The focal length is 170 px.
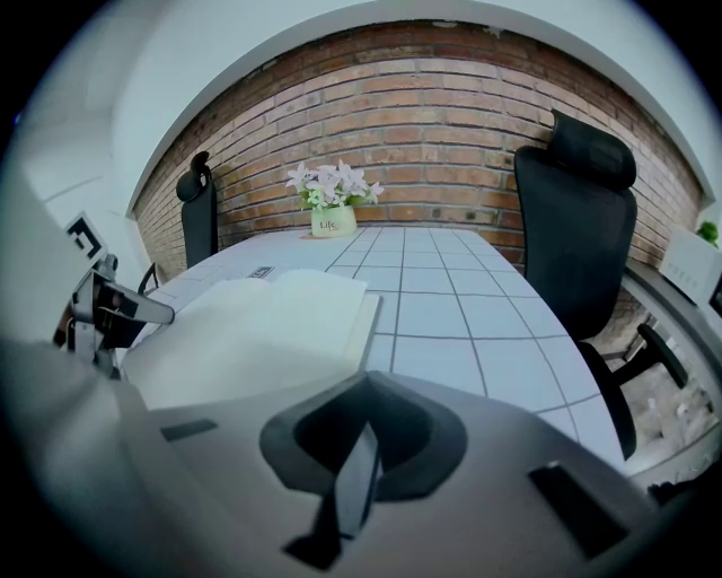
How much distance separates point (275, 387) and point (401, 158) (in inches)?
23.24

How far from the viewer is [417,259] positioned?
0.283 meters

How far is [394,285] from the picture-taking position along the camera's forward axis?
0.708 ft

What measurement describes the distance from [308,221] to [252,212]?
30.1cm

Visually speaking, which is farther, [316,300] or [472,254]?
[472,254]

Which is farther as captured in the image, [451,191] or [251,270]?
[451,191]

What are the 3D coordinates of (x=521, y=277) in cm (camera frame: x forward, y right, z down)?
(20.9, 23.9, -1.4)

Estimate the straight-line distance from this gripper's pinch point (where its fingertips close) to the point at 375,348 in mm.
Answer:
32

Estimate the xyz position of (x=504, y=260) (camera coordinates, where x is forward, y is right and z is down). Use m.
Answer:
(0.262, 0.255, -0.049)

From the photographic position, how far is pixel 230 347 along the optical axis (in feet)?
0.435

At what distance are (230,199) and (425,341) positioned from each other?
97.0 cm

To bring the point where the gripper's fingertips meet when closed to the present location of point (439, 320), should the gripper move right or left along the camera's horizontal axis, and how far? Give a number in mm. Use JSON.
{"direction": "right", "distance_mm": 77}

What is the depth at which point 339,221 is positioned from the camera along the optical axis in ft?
1.388

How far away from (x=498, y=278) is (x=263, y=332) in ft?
0.998

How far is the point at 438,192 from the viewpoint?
46.1 cm

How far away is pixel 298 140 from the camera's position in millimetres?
456

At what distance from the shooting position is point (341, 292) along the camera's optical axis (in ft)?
0.633

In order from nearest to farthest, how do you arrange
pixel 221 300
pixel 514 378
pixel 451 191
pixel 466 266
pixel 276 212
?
pixel 514 378, pixel 221 300, pixel 466 266, pixel 451 191, pixel 276 212

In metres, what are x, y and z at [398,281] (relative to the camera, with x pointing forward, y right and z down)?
(0.222, 0.042, -0.006)

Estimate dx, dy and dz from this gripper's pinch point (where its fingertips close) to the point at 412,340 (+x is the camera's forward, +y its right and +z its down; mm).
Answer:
(32, 45, -7)

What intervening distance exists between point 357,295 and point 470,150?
1.784ft

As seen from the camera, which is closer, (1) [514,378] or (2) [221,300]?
(1) [514,378]

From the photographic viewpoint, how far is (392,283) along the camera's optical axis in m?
0.219

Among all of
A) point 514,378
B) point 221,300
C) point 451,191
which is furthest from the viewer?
point 451,191

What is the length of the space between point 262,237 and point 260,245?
13.1cm

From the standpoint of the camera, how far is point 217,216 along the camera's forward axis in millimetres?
688
